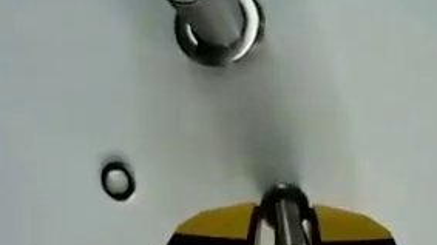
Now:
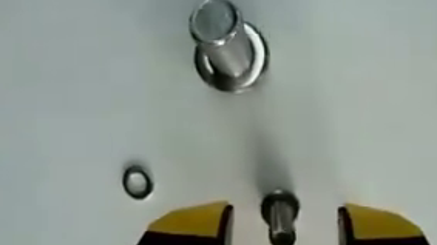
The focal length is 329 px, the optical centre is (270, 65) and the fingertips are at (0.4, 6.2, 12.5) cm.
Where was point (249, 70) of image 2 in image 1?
[240, 39]
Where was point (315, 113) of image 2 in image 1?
[320, 90]
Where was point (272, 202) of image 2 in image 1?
[276, 199]
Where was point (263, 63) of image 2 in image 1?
[257, 32]
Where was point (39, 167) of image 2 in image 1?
[16, 167]
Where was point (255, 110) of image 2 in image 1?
[249, 89]
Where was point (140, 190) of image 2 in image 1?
[121, 190]
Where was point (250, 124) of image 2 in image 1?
[244, 106]
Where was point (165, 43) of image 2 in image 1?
[146, 23]
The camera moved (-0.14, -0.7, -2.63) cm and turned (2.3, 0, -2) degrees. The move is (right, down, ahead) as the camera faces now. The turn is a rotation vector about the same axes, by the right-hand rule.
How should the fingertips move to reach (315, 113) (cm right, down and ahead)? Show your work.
Match in image 1: (320, 90)
Lens distortion: small
Without the rotation = (320, 90) rotated by (-2.3, 0, 2) degrees = (319, 105)
Shift in y = 105 − 113 = -8 px, too small to triangulate
Depth by eye ≈ 16.7 cm
Right of the camera = (x − centre x) × depth / focal length = (315 − 270) × 16.7 / 329 = 2.3 cm
Down from the camera = (y − centre y) × depth / focal length = (113 − 65) × 16.7 / 329 = 2.4 cm
Offset = (right, down, depth) − fingertips = (2.3, 2.4, 16.7) − (0.4, 6.2, 12.5) = (1.9, -3.8, 4.2) cm
Between the fingers? no
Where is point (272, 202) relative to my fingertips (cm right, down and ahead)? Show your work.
Match in image 1: (276, 199)
Lens distortion: too large to triangulate
Depth by eye ≈ 14.9 cm
Right of the camera ≈ 0.1 cm
Down from the camera ≈ 6.6 cm
Offset = (right, down, depth) − fingertips = (0.1, 6.6, 14.9) − (0.4, 6.2, 12.5) = (-0.3, 0.4, 2.4) cm
Between the fingers? no
